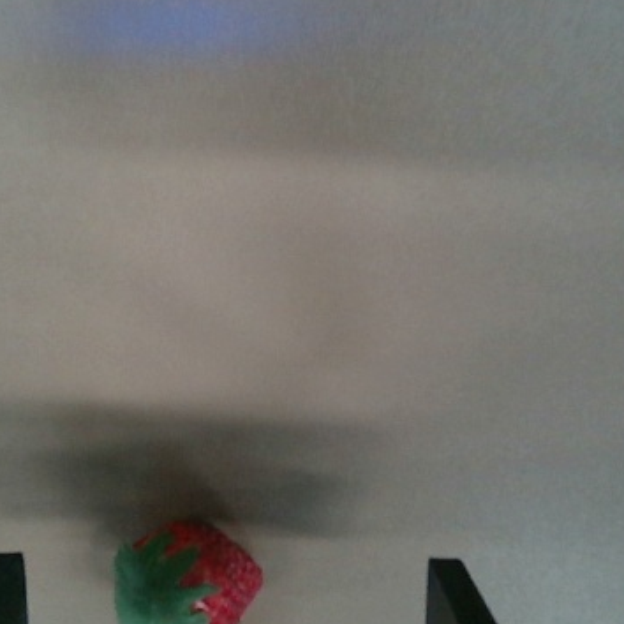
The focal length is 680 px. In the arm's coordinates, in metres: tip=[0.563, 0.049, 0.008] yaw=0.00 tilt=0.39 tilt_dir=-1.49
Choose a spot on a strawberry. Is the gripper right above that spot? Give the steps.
Strawberry: at (189, 582)
Going straight down, the gripper lands at: (232, 570)
Gap right in the picture ≈ -0.010 m
Gap up in the picture ≈ 0.004 m
Picture right, in the arm's axes = (cos(yaw), sin(yaw)) = (cos(0.00), sin(0.00)) = (1.000, 0.000)
Picture up, in the arm's axes = (-sin(yaw), cos(yaw)) = (0.000, 1.000)
Move = gap right * picture right + gap up * picture up = -0.010 * (1.000, 0.000) + 0.004 * (0.000, 1.000) = (-0.010, 0.004) m
New position = tip + move = (0.563, 0.049) + (-0.010, 0.004) = (0.553, 0.053) m
Length of the move = sqrt((-0.010)^2 + 0.004^2) = 0.011 m
Lined up (within 0.02 m)? 0.011 < 0.02, so yes
